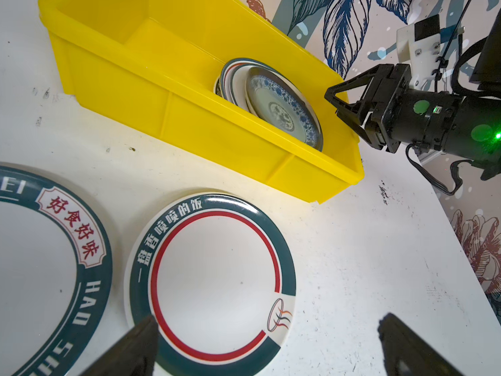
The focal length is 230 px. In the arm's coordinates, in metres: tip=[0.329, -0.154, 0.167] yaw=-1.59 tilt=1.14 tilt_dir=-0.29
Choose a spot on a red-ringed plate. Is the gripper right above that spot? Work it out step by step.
Red-ringed plate: pixel (216, 278)
Where the gripper would land: (182, 346)
Gap right in the image ≈ 0.025 m
Gap up in the image ≈ 0.058 m
Image right, in the arm's axes = (cos(yaw), sin(yaw)) = (cos(-1.59), sin(-1.59)) = (-0.019, -1.000)
Image up, in the arm's axes = (-sin(yaw), cos(yaw)) = (1.000, -0.019)
Move = gap right × image right + gap up × image up = 0.025 × (-0.019, -1.000) + 0.058 × (1.000, -0.019) = (0.058, -0.026) m
Goal = tip + move = (0.329, -0.154) + (0.058, -0.026) = (0.387, -0.180) m
Length of the move = √(0.058² + (-0.026)²) = 0.064 m
Lined up (within 0.02 m)? 0.064 ≥ 0.02, so no
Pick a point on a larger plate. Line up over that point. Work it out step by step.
Larger plate: pixel (0, 278)
Where the gripper would land: (182, 346)
Gap right in the image ≈ -0.136 m
Gap up in the image ≈ 0.036 m
Image right, in the arm's axes = (cos(yaw), sin(yaw)) = (cos(-1.59), sin(-1.59)) = (-0.019, -1.000)
Image up, in the arm's axes = (-sin(yaw), cos(yaw)) = (1.000, -0.019)
Move = gap right × image right + gap up × image up = -0.136 × (-0.019, -1.000) + 0.036 × (1.000, -0.019) = (0.039, 0.135) m
Goal = tip + move = (0.329, -0.154) + (0.039, 0.135) = (0.368, -0.019) m
Length of the move = √(0.039² + 0.135²) = 0.141 m
Lined up before the move (within 0.02 m)? 0.141 ≥ 0.02, so no
